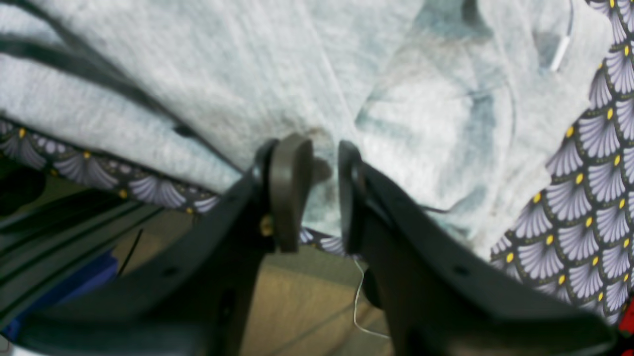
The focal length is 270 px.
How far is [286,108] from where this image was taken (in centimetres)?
11.0

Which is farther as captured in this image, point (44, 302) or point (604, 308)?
point (44, 302)

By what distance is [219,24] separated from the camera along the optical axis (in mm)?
98

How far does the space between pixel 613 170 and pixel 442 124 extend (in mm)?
126

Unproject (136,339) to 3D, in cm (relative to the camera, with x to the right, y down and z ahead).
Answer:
(-2.7, 2.4, 3.9)

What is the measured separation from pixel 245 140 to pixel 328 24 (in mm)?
57

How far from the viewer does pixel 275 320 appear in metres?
1.045

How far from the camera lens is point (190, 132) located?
0.139 meters

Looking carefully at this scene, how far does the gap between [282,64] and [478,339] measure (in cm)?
9.8

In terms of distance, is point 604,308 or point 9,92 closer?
point 9,92

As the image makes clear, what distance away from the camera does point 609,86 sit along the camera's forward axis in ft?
0.472

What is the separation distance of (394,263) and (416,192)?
60 millimetres

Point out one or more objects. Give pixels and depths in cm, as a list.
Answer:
- floor [297,296]: 102.8 cm
- T-shirt [247,59]: 10.2 cm

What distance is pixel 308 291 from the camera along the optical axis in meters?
1.026

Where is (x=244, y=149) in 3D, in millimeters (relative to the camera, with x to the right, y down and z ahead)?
(-33, -13, 122)

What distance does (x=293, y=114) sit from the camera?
0.364ft

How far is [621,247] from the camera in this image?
168mm

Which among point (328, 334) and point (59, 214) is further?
point (328, 334)
